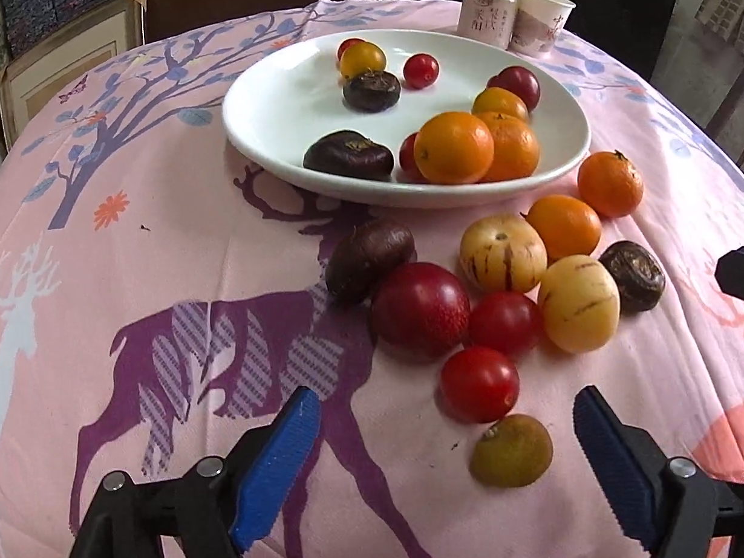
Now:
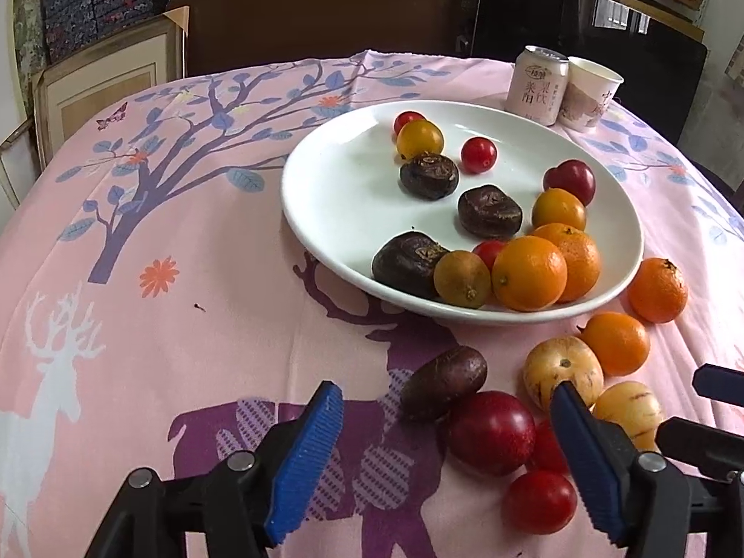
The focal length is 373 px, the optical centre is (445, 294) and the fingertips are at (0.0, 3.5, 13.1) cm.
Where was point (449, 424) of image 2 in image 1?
[373, 301]
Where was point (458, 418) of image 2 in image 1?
[381, 290]
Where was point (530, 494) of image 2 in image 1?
[468, 378]
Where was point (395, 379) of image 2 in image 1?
[324, 267]
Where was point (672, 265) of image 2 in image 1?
[623, 157]
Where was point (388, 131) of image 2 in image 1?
[333, 58]
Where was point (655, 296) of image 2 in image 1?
[607, 188]
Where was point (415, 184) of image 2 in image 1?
[354, 96]
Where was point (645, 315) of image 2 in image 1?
[599, 208]
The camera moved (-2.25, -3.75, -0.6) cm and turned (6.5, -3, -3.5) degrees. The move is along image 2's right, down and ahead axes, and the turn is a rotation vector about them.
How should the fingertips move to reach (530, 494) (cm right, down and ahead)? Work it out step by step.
In image 1: (468, 378)
Lens distortion: too large to triangulate
Depth: about 13.1 cm
Right of the camera: about 3.4 cm
Down from the camera: about 8.0 cm
Offset = (right, down, depth) - fingertips = (3.4, 8.0, 13.1) - (0.0, 3.5, 13.1) = (3.4, 4.5, 0.0) cm
Between the fingers? no
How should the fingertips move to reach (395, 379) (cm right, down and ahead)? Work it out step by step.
In image 1: (324, 267)
Lens distortion: small
Without the rotation = (324, 267) rotated by (-6.5, 3, 3.5) degrees = (346, 303)
Shift in y = 303 - 379 = -76 px
Pixels from centre = 303 - 294 = 9 px
Depth = (focal length * move down - pixels from centre * move ahead) / shift = (373 * (-3.75) - 9 * (-0.6)) / (-76) = (-1398.75 - (-5.4)) / (-76) = -1393.35 / (-76) = 18.3 cm
Right of the camera = (x - centre x) * depth / focal length = (395 - 445) * 18.3 / 373 = -2.5 cm
Down from the camera = (y - centre y) * depth / focal length = (379 - 294) * 18.3 / 373 = 4.2 cm
Offset = (right, down, depth) - fingertips = (-2.5, 4.2, 18.3) - (0.0, 3.5, 13.1) = (-2.5, 0.7, 5.2) cm
Between the fingers? no
